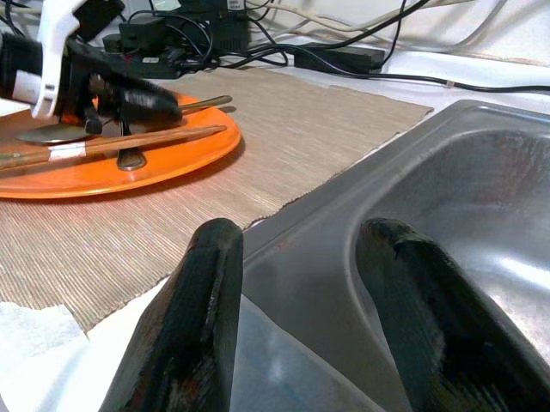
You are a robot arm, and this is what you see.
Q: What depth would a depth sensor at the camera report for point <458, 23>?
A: Approximately 18.4 inches
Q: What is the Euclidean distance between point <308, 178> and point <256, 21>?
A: Approximately 20.8 inches
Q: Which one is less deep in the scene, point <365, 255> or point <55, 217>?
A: Point <365, 255>
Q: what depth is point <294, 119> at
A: Approximately 14.6 inches
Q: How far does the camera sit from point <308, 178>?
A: Approximately 10.4 inches
